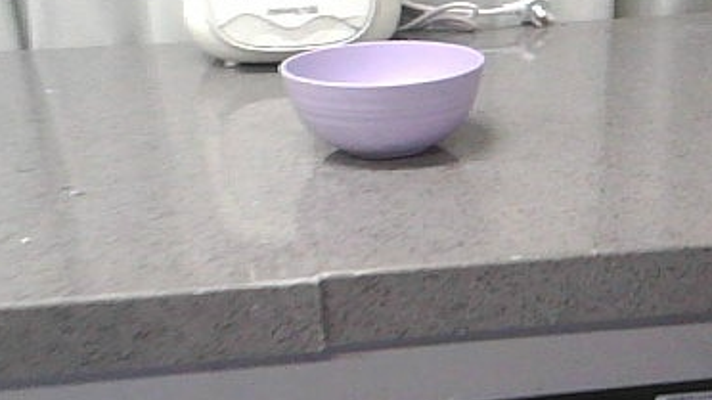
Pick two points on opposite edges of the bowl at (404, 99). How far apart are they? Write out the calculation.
Physical span ≈ 11.7 cm
Edge pixels: (289, 99), (473, 99)
Apparent span = 473 − 289 = 184 px
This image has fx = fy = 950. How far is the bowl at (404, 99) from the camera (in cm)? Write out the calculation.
Depth = focal length × physical span ÷ apparent span = 950 × 11.7 ÷ 184 = 60.4 cm
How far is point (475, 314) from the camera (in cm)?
48.7
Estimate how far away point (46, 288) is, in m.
0.465
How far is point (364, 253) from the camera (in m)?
0.488
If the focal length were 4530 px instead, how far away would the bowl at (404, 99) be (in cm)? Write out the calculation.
Depth = focal length × physical span ÷ apparent span = 4530 × 11.7 ÷ 184 = 288.0 cm
